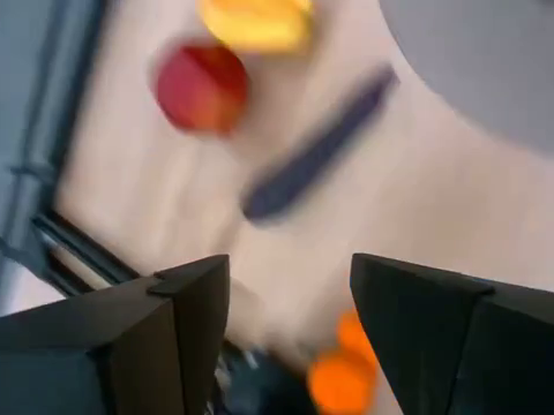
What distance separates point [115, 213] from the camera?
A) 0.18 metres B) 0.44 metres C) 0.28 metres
B
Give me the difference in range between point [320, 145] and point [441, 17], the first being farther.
0.05 metres.
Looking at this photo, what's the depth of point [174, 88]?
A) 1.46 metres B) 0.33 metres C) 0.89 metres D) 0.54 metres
B
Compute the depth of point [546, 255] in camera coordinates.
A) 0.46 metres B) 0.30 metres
B
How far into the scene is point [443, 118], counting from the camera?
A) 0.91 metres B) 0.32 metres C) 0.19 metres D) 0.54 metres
B
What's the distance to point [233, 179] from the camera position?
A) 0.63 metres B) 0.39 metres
B
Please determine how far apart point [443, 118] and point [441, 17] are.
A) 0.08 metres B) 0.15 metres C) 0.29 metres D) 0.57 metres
A
